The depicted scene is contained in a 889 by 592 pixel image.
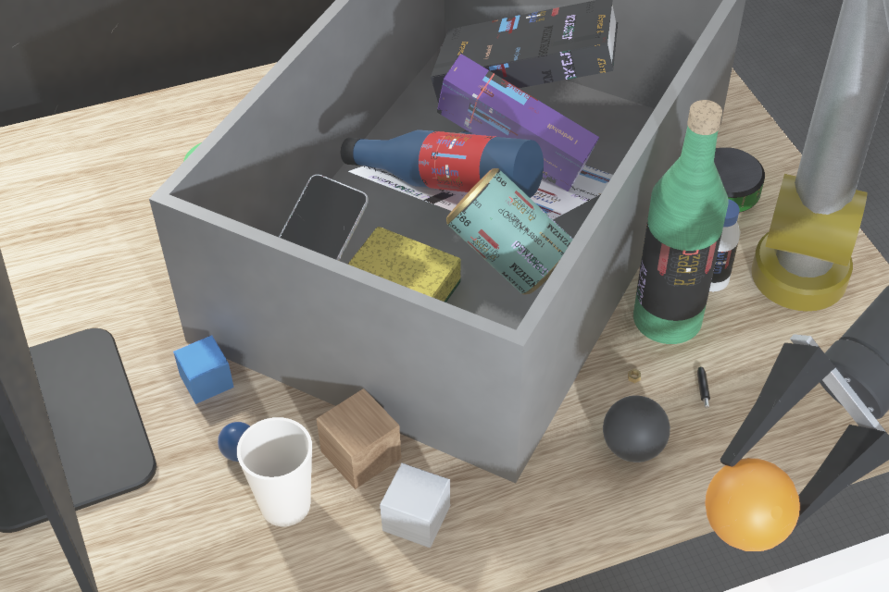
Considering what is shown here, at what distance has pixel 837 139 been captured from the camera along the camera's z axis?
1314 mm

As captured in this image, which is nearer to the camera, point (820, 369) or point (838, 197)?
point (820, 369)

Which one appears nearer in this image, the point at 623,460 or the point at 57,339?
the point at 623,460

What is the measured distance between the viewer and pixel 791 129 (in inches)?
112.70

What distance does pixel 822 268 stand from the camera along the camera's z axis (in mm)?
1423

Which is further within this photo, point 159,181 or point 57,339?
point 159,181

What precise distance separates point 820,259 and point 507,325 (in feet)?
1.134

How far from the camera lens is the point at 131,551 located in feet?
4.123

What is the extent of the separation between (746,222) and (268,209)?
558 millimetres

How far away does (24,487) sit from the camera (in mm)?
1294

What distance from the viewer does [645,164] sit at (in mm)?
1326

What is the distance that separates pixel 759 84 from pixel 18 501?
2138 mm

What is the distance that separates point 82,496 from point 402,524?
0.320m

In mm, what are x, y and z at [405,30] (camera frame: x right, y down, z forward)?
(-49, -332, 1626)

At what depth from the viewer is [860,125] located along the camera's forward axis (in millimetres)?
1303

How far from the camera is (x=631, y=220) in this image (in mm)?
1358

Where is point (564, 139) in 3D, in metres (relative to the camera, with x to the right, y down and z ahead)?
(0.128, -0.168, 1.397)
